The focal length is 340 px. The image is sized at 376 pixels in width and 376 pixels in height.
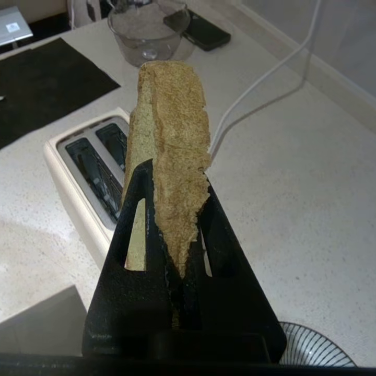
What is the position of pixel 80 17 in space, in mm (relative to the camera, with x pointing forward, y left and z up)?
(1923, 635, 1014)

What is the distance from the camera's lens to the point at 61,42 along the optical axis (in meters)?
0.762

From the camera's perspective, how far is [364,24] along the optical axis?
0.607 meters

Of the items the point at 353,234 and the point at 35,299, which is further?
the point at 353,234

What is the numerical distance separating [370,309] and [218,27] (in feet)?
2.166

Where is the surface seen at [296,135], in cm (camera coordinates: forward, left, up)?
(64.8, -19.3, 9.6)

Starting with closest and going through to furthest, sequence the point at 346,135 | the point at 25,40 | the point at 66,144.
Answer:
the point at 66,144, the point at 346,135, the point at 25,40

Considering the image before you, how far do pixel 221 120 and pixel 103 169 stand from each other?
335mm

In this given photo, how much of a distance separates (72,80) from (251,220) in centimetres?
46.7

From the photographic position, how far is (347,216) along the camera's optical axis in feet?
1.838

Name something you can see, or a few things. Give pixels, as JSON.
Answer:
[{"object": "bread", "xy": [172, 156]}]

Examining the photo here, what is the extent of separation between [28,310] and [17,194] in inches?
7.69

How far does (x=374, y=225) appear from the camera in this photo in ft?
1.821

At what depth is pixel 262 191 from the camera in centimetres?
57.3

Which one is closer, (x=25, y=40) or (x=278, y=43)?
(x=278, y=43)

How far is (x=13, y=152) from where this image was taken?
57.8 centimetres

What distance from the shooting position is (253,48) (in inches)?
30.96

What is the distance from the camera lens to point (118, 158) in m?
0.384
